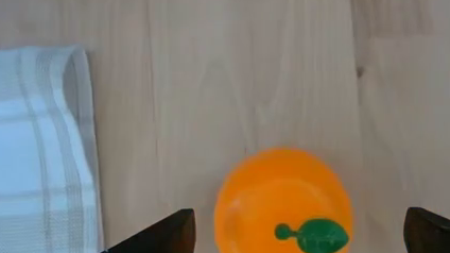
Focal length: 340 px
Going by the photo, to move the orange near column 282, row 219 to where the cloth near column 3, row 166 is, would you go right or left? Left.
Vertical direction only, in the image: which way is the cloth near column 3, row 166 from the orange near column 282, row 219, up or down? Up.
